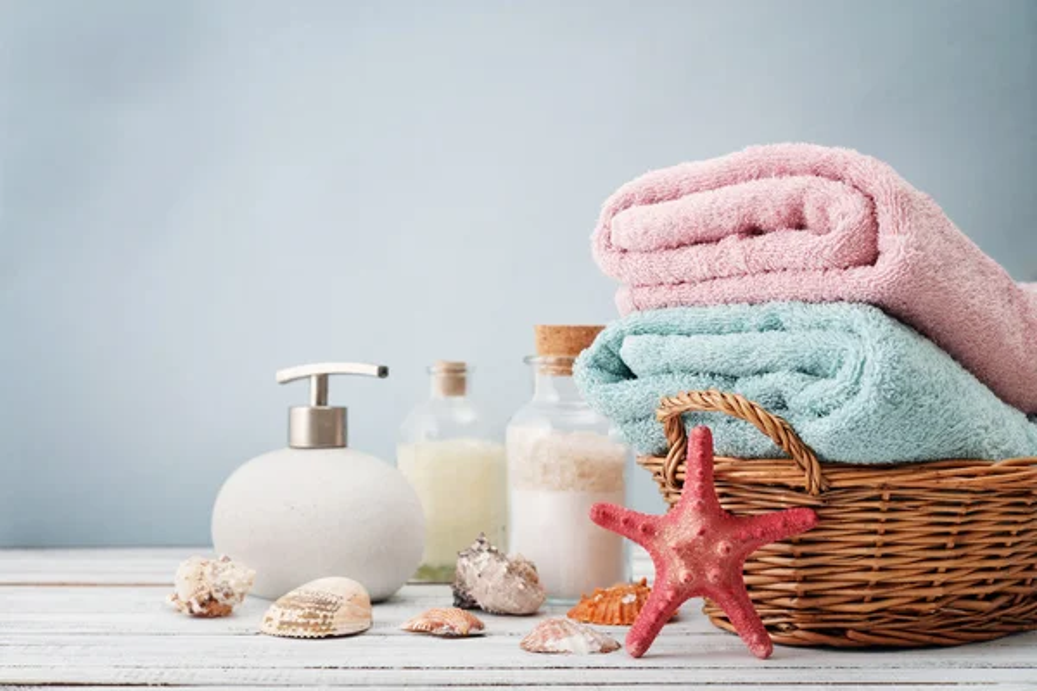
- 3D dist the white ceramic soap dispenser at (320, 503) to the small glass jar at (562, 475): 14.9 cm
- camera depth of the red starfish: 85.8 cm
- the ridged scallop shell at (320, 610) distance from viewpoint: 92.1 cm
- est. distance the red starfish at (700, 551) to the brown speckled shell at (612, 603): 12.3 cm
